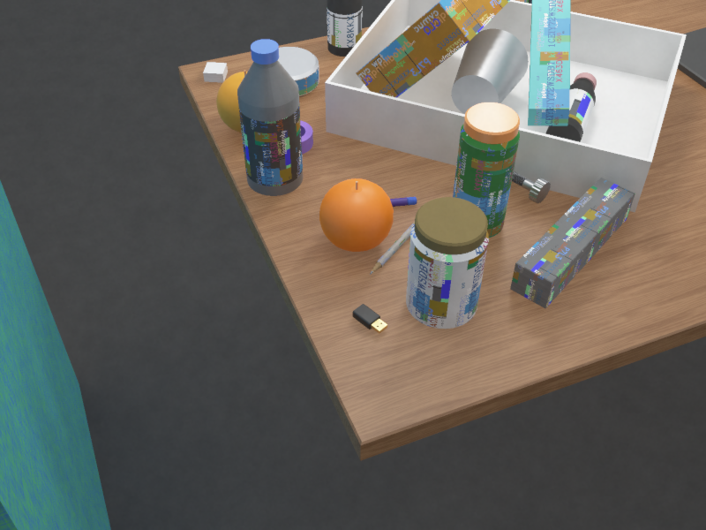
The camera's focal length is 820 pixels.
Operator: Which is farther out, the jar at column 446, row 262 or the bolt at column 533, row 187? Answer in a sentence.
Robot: It's the bolt.
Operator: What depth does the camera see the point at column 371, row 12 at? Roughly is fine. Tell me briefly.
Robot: Close to 258cm.
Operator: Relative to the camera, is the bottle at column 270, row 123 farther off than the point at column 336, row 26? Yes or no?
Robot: no
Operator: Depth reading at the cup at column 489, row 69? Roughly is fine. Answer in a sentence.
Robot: The cup at column 489, row 69 sits about 104cm away.
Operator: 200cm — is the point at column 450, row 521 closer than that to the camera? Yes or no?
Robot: yes
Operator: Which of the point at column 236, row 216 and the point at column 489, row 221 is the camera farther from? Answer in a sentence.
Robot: That's the point at column 236, row 216.
